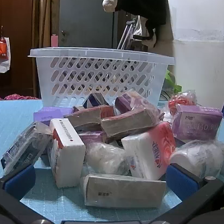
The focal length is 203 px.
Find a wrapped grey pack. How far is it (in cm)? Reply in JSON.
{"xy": [123, 190], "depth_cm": 16.8}
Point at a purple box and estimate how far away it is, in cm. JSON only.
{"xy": [196, 123], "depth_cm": 24.0}
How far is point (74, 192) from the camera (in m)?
0.20
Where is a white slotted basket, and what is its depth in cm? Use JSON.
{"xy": [100, 74], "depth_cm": 37.2}
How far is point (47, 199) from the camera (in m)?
0.19
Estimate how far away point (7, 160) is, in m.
0.19
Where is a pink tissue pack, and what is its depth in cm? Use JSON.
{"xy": [150, 152], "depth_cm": 20.7}
